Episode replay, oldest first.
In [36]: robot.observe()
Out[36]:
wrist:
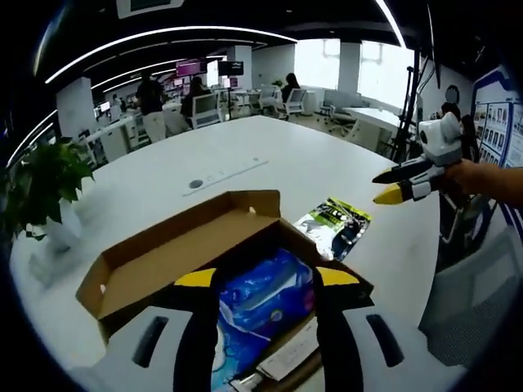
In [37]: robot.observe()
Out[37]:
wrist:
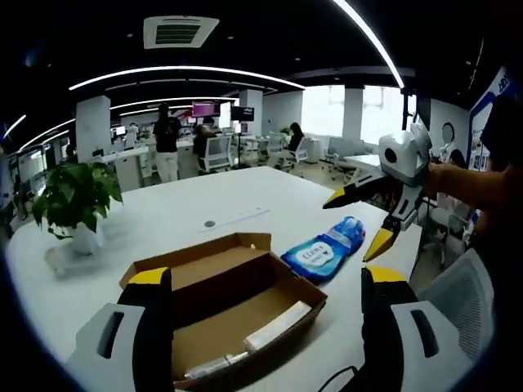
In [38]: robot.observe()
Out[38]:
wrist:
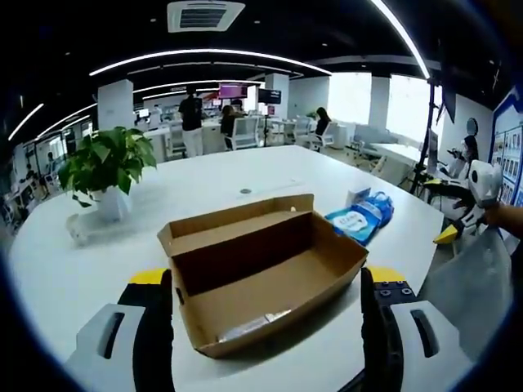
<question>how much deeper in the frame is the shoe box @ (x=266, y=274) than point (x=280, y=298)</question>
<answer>1.9 inches</answer>
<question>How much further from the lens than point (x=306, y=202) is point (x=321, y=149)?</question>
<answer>138.9 inches</answer>
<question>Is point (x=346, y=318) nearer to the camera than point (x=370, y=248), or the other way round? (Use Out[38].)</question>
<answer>point (x=346, y=318)</answer>
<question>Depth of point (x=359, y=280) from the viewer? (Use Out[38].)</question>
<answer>11.3 inches</answer>
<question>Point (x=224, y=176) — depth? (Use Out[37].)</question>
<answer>42.8 inches</answer>
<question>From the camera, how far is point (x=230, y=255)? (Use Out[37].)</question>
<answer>15.0 inches</answer>
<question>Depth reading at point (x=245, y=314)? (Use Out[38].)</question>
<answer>9.1 inches</answer>
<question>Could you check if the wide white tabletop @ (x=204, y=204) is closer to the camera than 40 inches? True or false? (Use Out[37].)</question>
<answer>true</answer>
